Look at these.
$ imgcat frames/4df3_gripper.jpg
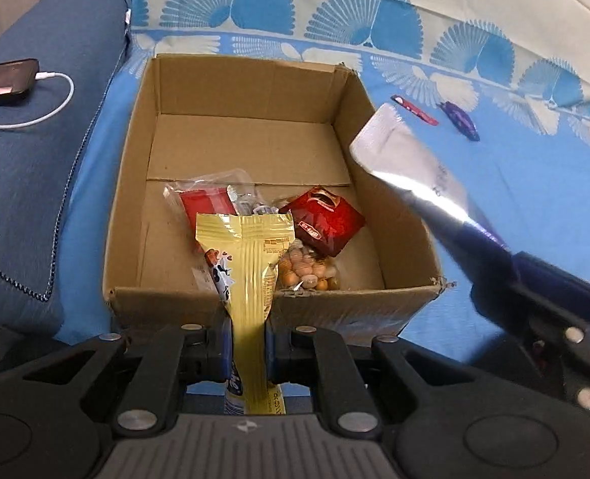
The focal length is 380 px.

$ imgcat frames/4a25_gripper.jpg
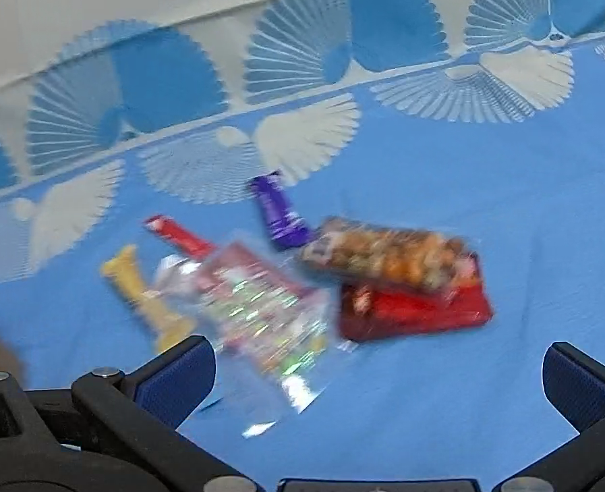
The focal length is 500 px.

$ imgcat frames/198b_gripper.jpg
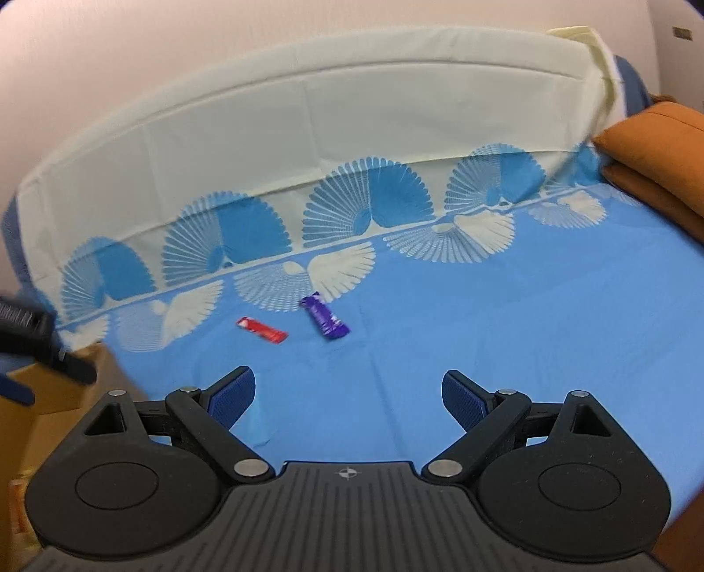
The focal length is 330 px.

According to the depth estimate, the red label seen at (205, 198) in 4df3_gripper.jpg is 40 cm from the camera.
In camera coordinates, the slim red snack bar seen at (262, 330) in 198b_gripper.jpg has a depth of 49 cm.
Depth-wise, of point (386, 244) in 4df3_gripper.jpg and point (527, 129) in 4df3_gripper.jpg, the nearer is point (386, 244) in 4df3_gripper.jpg.
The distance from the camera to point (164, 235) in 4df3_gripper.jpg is 39 cm.
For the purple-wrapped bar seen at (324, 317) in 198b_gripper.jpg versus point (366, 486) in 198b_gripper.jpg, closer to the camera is point (366, 486) in 198b_gripper.jpg.
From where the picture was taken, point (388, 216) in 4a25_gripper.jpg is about 44 cm away.
